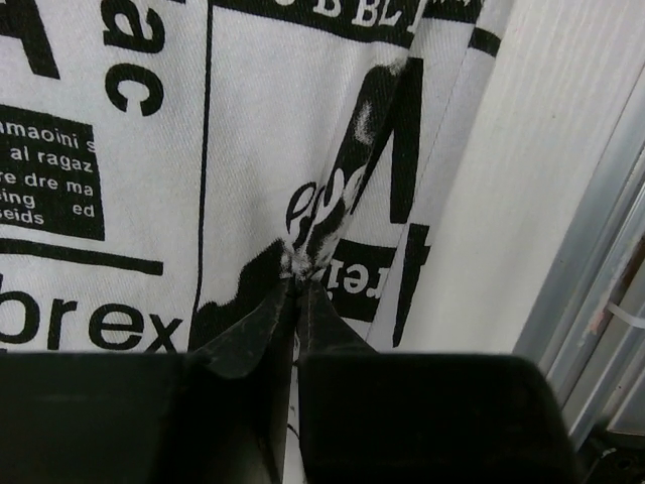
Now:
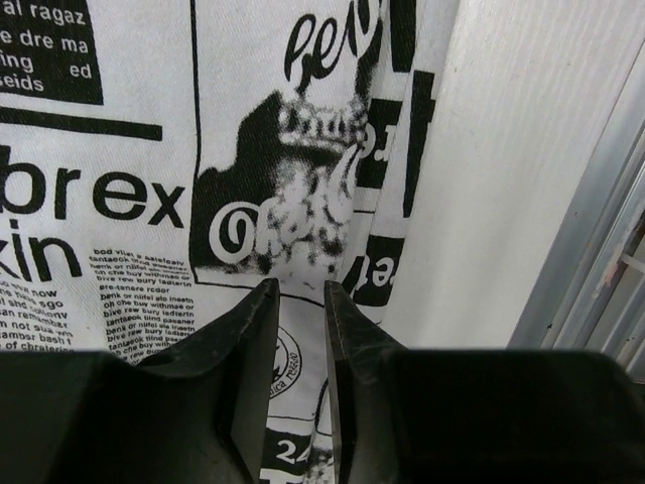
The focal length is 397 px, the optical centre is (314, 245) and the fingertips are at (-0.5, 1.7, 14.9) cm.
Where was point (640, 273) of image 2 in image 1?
[626, 324]
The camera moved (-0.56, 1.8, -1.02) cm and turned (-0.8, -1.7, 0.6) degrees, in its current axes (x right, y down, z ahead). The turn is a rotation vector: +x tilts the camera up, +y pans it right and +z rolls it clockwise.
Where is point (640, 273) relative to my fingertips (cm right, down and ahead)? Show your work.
In image 1: (626, 324)
Lens distortion: small
With the camera's turn undone = (626, 324) rotated by (0.8, 1.7, -0.6) degrees = (645, 317)
Parallax in y = 317 - 273 = 44 px
Pixels from centre = 317 - 245 = 72 px
Depth = (focal length * move down - pixels from centre * move ahead) / parallax = (397 * 1.8 - 72 * (-1.02)) / 44 = (714.6 - (-73.44)) / 44 = 788.04 / 44 = 17.9 cm
Right of the camera: about 14.9 cm
Down from the camera: about 1.3 cm
Offset = (right, down, depth) - fingertips = (14.9, 1.3, 17.9) - (-0.5, 1.7, 14.9) = (15.4, -0.4, 3.0) cm
Is that point where the fingertips would close? no
